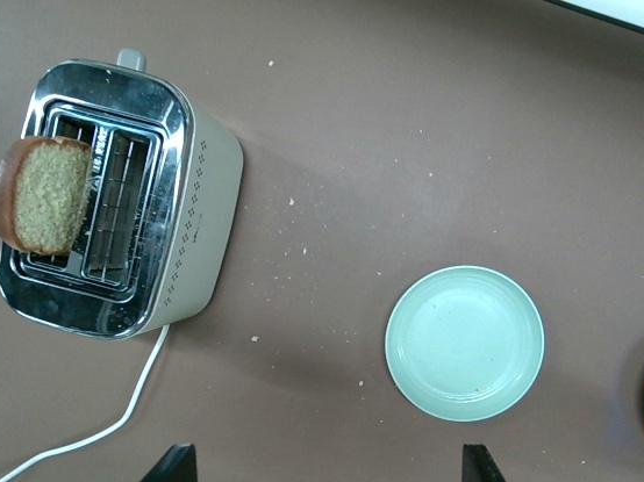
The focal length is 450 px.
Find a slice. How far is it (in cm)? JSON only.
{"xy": [38, 208], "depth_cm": 38.5}
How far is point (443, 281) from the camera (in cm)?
57.4
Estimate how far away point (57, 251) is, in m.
0.411
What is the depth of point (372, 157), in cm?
57.7
